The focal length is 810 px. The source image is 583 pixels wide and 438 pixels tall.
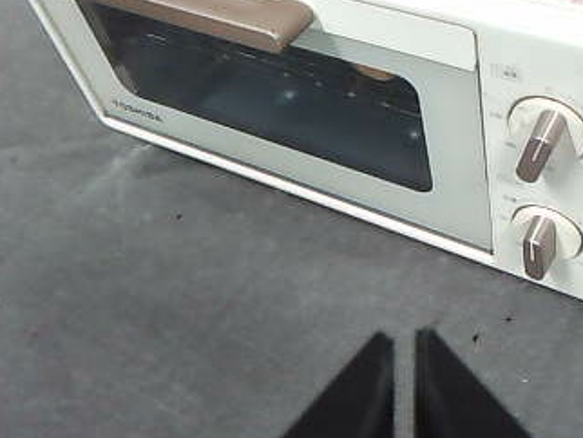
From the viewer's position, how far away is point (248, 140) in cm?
51.0

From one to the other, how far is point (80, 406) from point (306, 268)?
0.481ft

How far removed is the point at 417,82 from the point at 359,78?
0.270 ft

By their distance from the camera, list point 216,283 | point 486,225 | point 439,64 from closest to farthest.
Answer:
point 439,64, point 486,225, point 216,283

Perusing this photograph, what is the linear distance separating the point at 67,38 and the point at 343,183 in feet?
0.66

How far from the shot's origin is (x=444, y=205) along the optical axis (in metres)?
0.43

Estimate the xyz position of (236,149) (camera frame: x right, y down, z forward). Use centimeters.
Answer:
(-3.5, -4.5, 52.8)

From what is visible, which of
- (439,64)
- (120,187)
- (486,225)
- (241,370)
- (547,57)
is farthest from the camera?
(120,187)

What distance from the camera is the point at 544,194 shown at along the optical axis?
369 mm

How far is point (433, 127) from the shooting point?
1.261 feet

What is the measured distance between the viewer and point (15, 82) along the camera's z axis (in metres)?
0.68

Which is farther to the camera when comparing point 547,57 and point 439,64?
point 439,64

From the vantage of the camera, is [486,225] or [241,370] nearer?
[486,225]

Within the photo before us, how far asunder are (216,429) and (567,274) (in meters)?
0.20

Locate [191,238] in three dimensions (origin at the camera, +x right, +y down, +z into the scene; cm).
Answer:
(-6.4, 1.2, 54.4)

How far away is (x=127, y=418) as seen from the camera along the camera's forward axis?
18.64 inches

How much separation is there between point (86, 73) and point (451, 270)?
0.27 m

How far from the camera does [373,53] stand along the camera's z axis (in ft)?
1.20

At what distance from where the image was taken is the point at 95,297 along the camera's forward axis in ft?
1.74

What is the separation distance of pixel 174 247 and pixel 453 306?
186mm

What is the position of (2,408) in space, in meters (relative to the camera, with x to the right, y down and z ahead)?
(-0.161, 0.106, 0.498)

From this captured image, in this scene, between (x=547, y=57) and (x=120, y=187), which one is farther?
(x=120, y=187)

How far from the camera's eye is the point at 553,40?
11.74 inches
